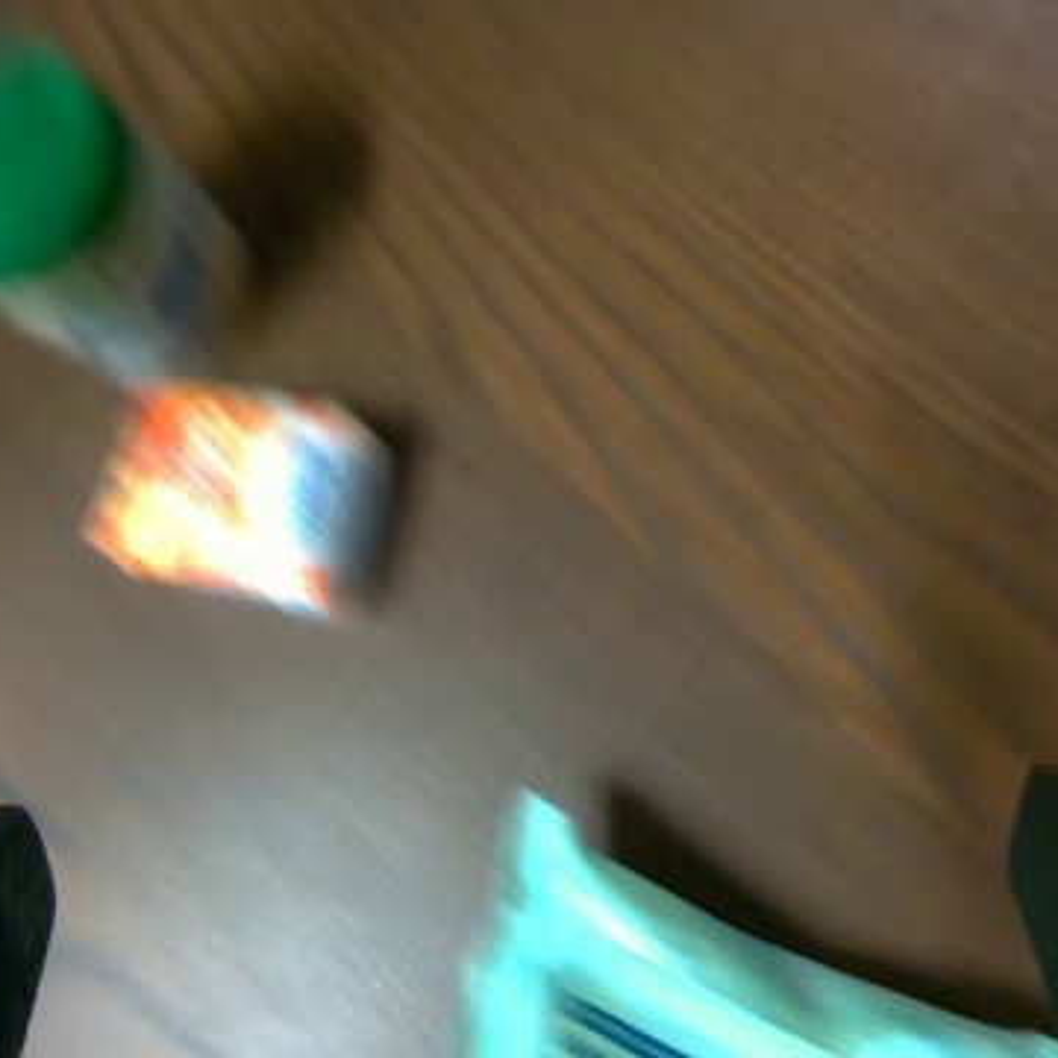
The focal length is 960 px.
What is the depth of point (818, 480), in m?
0.253
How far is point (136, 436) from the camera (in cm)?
27.8
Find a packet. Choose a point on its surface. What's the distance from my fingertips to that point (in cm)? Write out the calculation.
Where the fingertips would meet: pixel (506, 874), depth ~ 9.5 cm
Packet: pixel (239, 504), depth ~ 26.2 cm
Ahead = object depth - fingertip depth = 26.2 - 9.5 = 16.7 cm
Right of the fingertips ~ -7.4 cm
Down from the fingertips ~ -4.1 cm
Distance = sqrt(ahead**2 + right**2 + down**2) = sqrt(16.7**2 + (-7.4)**2 + (-4.1)**2) = 18.7 cm
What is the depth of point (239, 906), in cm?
26.7
